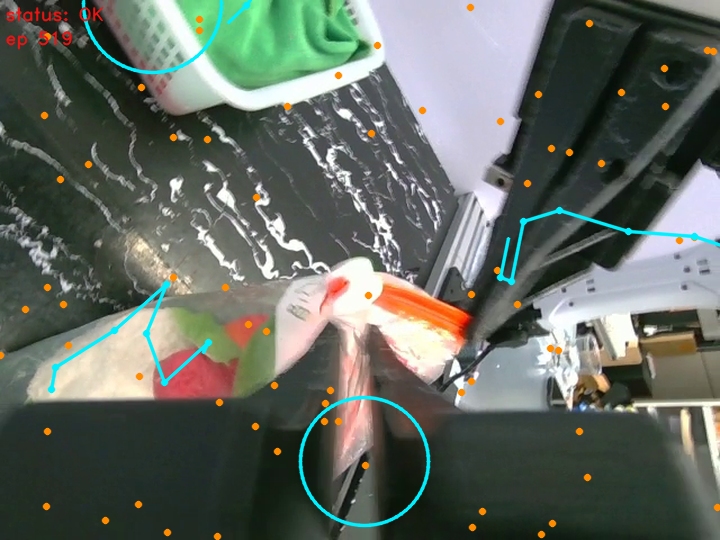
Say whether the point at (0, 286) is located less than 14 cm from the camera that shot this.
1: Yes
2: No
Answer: 2: No
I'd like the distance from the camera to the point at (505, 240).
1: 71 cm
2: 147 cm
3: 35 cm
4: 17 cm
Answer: 4: 17 cm
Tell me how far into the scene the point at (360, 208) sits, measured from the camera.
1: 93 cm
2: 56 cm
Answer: 2: 56 cm
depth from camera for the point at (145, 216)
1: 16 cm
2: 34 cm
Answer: 2: 34 cm
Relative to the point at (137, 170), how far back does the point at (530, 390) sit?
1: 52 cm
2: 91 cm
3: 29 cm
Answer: 1: 52 cm
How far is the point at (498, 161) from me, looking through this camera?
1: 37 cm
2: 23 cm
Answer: 2: 23 cm
